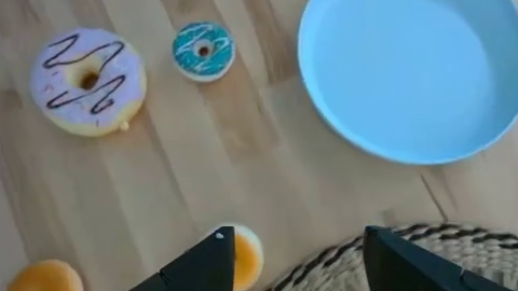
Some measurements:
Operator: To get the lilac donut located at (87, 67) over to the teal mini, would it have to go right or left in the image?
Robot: Right.
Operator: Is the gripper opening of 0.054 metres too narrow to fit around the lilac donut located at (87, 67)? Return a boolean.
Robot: True
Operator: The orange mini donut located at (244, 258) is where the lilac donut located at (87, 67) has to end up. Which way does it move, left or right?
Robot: Right.
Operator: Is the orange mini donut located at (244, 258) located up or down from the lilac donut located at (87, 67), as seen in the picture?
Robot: Down.
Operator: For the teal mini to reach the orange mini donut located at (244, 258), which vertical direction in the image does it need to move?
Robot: Down.
